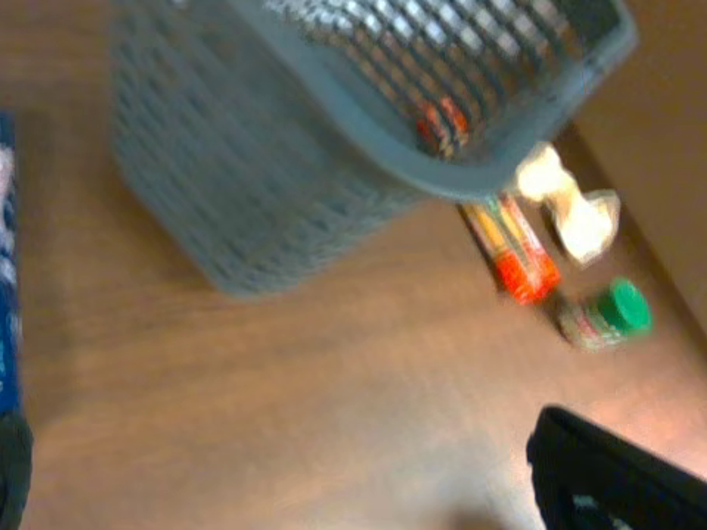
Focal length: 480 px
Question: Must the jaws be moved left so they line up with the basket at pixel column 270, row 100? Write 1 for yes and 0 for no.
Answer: 1

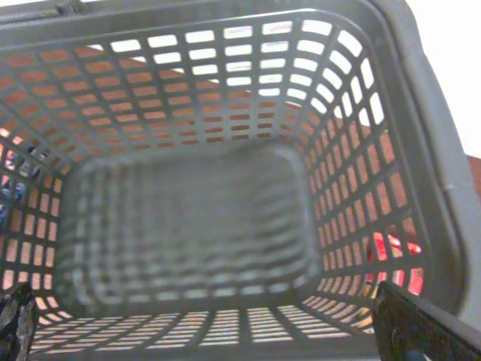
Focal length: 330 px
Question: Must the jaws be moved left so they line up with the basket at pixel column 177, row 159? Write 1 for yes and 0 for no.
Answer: 1

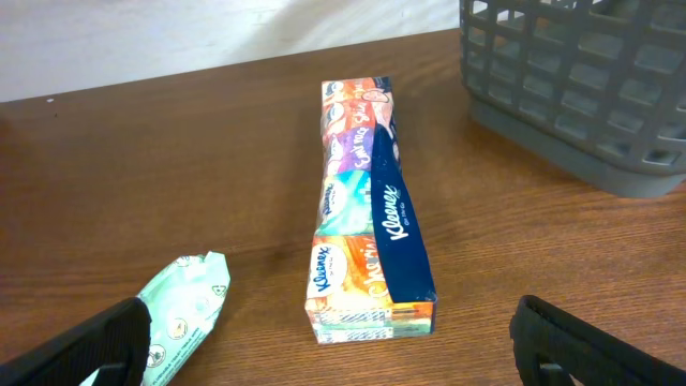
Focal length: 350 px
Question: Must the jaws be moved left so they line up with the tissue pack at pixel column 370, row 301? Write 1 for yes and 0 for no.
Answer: 0

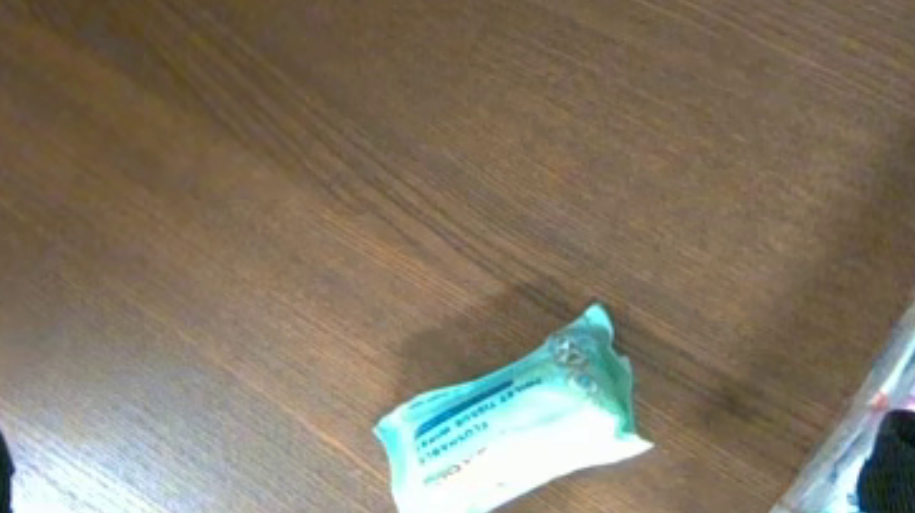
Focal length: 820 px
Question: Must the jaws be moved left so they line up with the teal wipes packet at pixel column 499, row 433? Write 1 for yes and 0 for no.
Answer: 0

